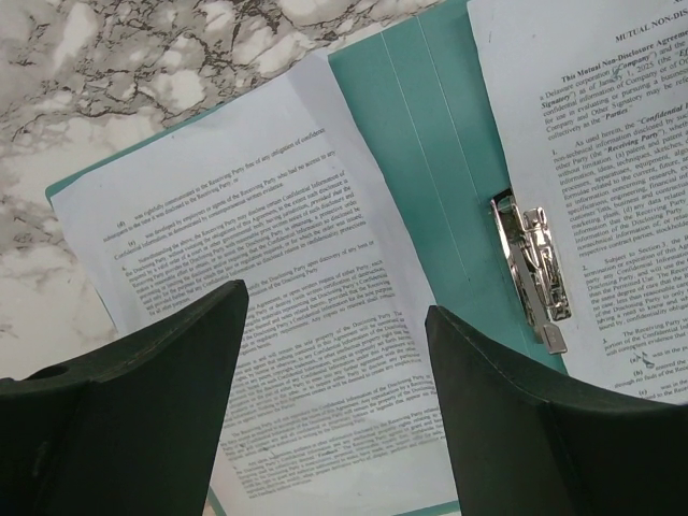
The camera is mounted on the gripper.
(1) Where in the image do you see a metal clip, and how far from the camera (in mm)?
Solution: (533, 274), 242 mm
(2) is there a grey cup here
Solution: No
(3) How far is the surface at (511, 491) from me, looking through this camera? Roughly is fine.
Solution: Around 76 mm
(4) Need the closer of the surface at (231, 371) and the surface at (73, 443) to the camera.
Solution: The surface at (73, 443)
